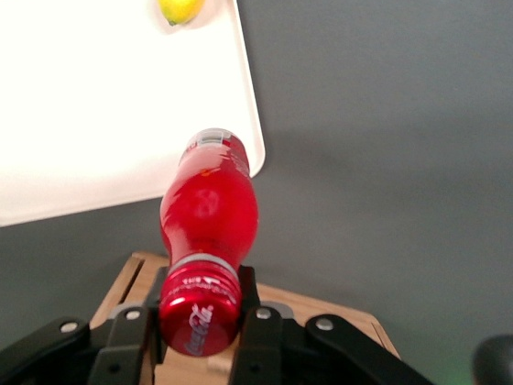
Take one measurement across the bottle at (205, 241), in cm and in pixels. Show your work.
Actual span ~ 4.2 cm
Edge pixels: (163, 241), (252, 243)
Apparent span = sqrt((252 - 163)**2 + (243 - 241)**2) = 89 px
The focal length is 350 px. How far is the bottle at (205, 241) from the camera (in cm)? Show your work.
Distance from the camera = focal length * actual span / apparent span = 350 * 4.2 / 89 = 16.5 cm
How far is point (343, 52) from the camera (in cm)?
38.8
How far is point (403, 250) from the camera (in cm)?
44.3
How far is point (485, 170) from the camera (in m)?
0.414
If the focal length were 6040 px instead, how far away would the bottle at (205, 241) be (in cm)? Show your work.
Distance from the camera = focal length * actual span / apparent span = 6040 * 4.2 / 89 = 285.0 cm
